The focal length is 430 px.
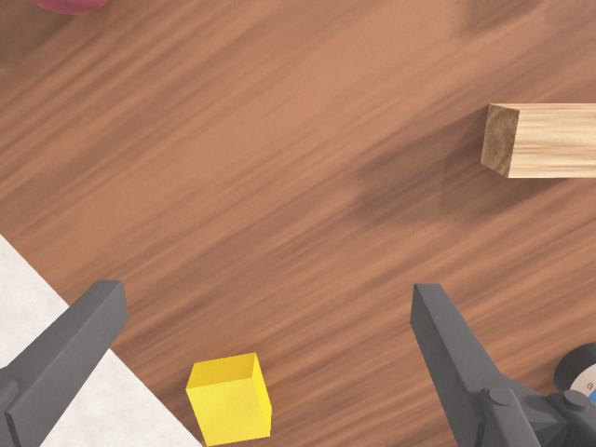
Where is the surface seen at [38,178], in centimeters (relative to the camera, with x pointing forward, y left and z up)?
(20.8, 12.7, 2.2)

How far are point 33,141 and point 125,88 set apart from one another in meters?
0.052

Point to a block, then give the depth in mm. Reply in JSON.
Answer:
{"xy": [230, 399], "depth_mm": 231}

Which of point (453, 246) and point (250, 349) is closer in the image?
point (453, 246)

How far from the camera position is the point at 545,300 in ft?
0.772

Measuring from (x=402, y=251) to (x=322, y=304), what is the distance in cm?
5.2

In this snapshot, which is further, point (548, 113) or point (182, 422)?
point (182, 422)

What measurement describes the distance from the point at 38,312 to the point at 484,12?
48.38 inches

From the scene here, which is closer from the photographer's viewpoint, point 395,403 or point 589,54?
point 589,54

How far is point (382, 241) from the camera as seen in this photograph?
0.222 metres

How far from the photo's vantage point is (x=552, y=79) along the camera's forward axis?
0.638ft

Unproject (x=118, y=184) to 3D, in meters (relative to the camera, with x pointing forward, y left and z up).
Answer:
(0.210, 0.088, 0.019)

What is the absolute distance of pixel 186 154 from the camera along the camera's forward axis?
20.5 centimetres

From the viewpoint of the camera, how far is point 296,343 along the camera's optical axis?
24.4 cm

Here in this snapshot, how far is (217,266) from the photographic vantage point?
22.6 centimetres

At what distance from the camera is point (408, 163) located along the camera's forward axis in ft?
0.681

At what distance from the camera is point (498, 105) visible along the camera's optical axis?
0.621 ft

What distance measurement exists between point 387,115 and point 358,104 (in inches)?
0.59
